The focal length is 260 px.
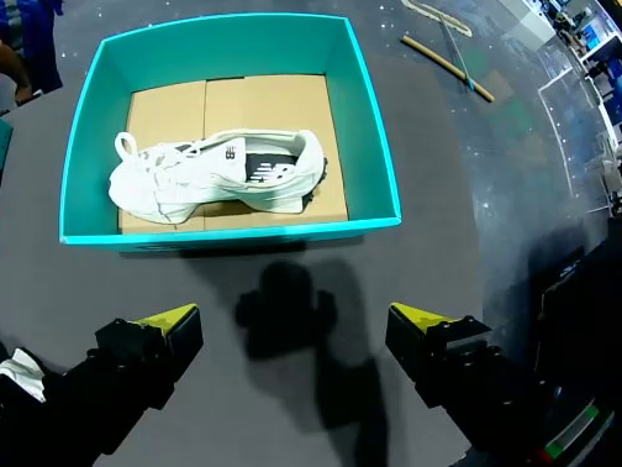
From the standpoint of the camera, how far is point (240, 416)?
32.5 cm

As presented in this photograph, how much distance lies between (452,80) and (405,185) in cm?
180.5

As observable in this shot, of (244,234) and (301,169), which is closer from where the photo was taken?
(244,234)

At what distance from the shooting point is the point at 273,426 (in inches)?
13.09

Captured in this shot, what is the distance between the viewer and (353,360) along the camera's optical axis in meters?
0.37

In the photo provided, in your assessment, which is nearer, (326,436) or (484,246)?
(326,436)

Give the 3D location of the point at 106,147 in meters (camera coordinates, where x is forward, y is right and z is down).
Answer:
(0.278, -0.294, -0.120)

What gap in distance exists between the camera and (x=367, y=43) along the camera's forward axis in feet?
4.20

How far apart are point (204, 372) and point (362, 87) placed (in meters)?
0.44

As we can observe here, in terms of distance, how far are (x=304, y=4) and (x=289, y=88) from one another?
1410 millimetres

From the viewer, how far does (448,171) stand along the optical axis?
17.62 inches

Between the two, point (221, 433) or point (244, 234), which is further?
point (221, 433)

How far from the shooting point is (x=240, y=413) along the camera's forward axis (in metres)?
0.33

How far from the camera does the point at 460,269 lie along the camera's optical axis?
16.87 inches

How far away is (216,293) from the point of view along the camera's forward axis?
0.34 metres

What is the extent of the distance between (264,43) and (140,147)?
0.832 ft

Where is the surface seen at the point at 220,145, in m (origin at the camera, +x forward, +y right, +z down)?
(0.268, -0.101, -0.098)
